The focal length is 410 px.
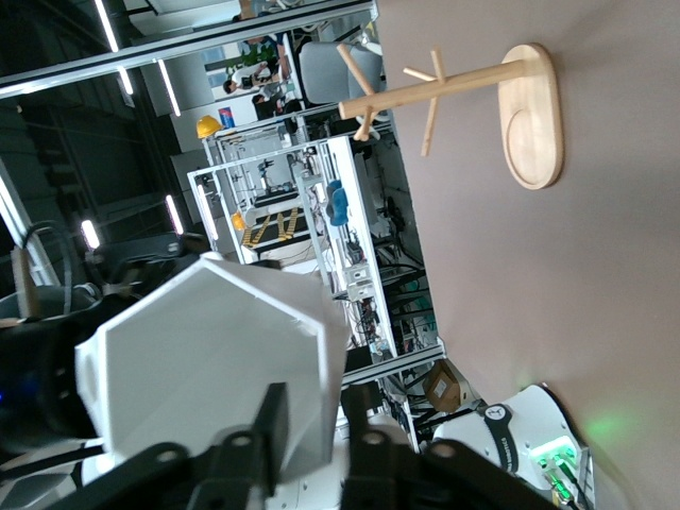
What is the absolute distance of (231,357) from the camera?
0.628 ft

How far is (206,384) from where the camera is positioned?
0.182m

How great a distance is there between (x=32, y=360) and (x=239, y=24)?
3.925 ft

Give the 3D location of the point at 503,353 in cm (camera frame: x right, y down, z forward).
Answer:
(40.2, 24.2, 102.7)

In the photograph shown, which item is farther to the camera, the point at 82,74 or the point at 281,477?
the point at 82,74

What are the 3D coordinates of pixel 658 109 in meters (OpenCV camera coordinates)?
(0.342, -0.159, 0.442)

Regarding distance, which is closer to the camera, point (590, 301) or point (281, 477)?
point (281, 477)

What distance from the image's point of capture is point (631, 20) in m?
0.446

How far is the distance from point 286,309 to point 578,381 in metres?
0.759

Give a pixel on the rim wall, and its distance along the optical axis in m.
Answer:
(317, 424), 0.158 m

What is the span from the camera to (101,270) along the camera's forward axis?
26.7cm

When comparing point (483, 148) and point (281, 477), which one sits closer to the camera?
point (281, 477)

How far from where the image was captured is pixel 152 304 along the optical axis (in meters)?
0.171

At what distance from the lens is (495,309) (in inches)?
39.41

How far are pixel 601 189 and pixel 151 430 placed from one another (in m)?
0.603

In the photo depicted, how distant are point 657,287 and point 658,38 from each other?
28.5 centimetres

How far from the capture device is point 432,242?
1.339 m

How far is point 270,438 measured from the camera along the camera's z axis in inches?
4.92
